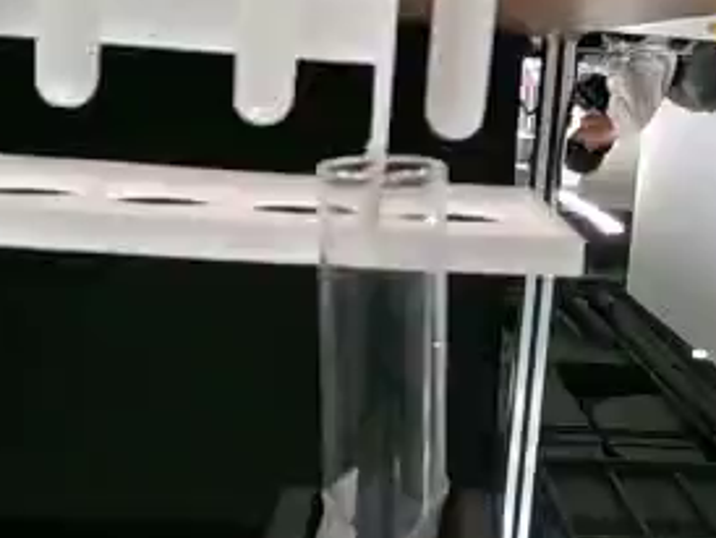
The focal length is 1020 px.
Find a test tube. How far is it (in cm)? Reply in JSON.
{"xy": [380, 202], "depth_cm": 13.7}
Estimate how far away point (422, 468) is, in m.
0.141
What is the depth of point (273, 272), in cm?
140.6
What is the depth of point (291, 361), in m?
1.424
